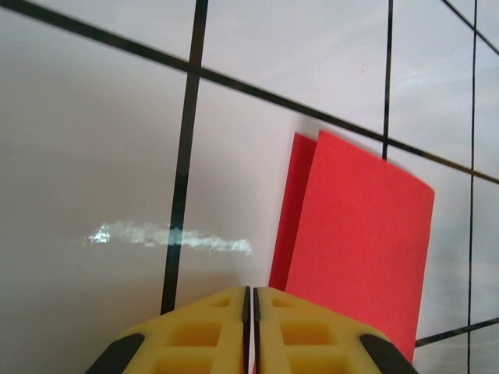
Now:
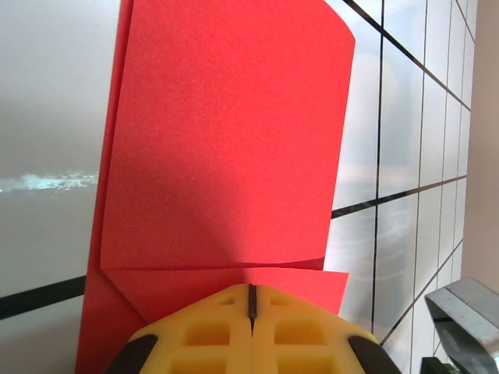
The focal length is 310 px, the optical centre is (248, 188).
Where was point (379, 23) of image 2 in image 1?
[469, 168]
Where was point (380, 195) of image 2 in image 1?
[472, 322]
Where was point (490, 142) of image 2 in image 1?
out of view
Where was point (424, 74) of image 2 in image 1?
out of view
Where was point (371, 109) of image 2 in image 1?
[461, 242]
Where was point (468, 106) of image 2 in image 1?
out of view
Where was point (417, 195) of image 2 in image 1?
out of view
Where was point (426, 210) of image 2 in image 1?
out of view
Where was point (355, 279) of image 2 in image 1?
out of view
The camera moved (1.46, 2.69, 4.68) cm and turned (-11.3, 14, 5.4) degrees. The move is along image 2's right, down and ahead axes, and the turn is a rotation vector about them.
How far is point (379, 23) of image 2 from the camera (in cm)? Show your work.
Same point in image 1: (469, 168)
Lens distortion: small
With the camera's turn undone = (469, 168) rotated by (11.3, -14, -5.4) degrees = (370, 96)
Shift in y = 96 - 23 = 73 px
Pixels from centre = 96 - 188 = -92 px
Depth = (focal length * move down - pixels from centre * move ahead) / shift = (310 * 2.69 - (-92) * 4.68) / 73 = (833.9 - (-430.56)) / 73 = 1264.46 / 73 = 17.3 cm
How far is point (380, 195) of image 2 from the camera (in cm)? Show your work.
Same point in image 1: (472, 322)
Lens distortion: small
With the camera's turn undone = (472, 322) rotated by (11.3, -14, -5.4) degrees = (371, 228)
Shift in y = 228 - 195 = 33 px
Pixels from centre = 228 - 188 = 40 px
Depth = (focal length * move down - pixels from centre * move ahead) / shift = (310 * 2.69 - 40 * 4.68) / 33 = (833.9 - 187.2) / 33 = 646.7 / 33 = 19.6 cm
